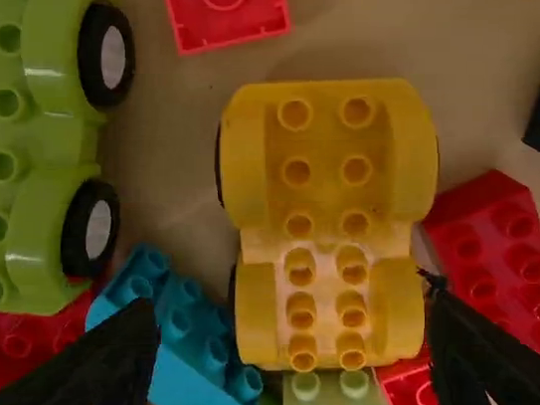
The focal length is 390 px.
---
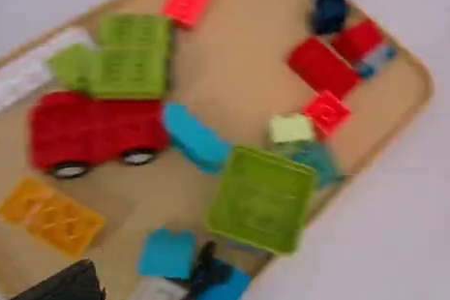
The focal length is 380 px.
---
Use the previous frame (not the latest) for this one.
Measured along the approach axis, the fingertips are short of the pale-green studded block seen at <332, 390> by 13 millimeters.
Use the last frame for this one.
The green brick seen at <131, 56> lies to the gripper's left.
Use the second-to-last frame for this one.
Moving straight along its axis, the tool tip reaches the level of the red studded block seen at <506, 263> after 27 millimeters.
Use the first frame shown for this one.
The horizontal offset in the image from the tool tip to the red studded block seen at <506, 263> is 68 millimeters right.
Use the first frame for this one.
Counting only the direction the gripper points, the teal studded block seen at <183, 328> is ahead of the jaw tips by 17 millimeters.
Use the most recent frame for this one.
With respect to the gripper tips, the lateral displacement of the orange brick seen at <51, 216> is 156 millimeters left.
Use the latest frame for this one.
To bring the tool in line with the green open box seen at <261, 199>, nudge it left.
